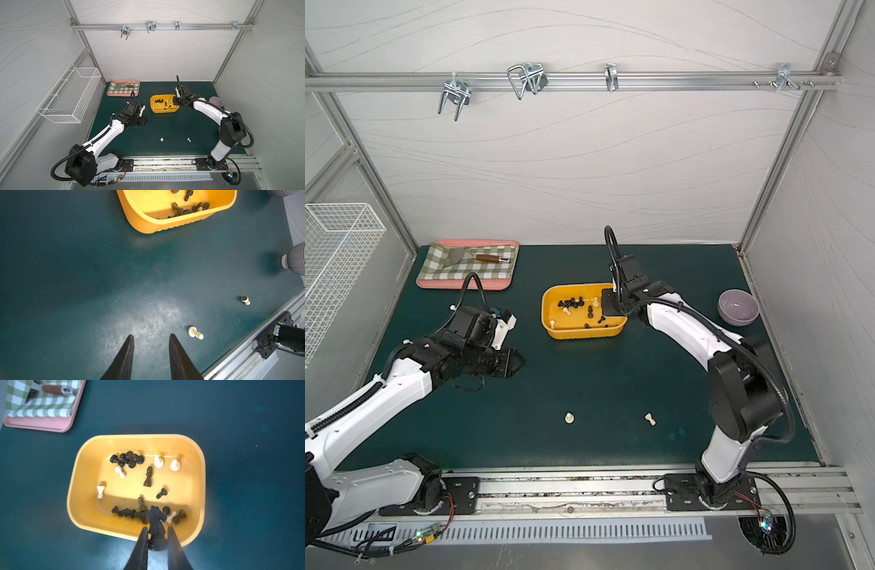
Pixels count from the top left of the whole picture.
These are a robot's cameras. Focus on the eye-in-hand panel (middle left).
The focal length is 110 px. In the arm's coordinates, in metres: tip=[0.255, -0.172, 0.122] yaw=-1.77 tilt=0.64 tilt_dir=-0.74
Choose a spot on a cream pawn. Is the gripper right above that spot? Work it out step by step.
Cream pawn: pixel (195, 334)
Spot straight below the gripper: (130, 315)
Offset right in the picture ≈ 0.138 m
Offset up in the picture ≈ -0.045 m
Picture right, in the arm's axes = (cos(yaw), sin(yaw)) = (cos(-1.77), sin(-1.77)) = (-0.198, -0.980)
Picture up, in the arm's axes = (-sin(yaw), cos(yaw)) = (0.980, -0.198)
Move = offset right × picture right + offset up × picture up = 0.138 × (-0.198, -0.980) + (-0.045) × (0.980, -0.198) = (-0.071, -0.126) m
New position = tip + move = (0.255, -0.172) + (-0.071, -0.126) = (0.184, -0.298) m
Distance to move = √((-0.071)² + (-0.126)²) = 0.145 m
Lined up (within 0.02 m)? 0.145 ≥ 0.02, so no
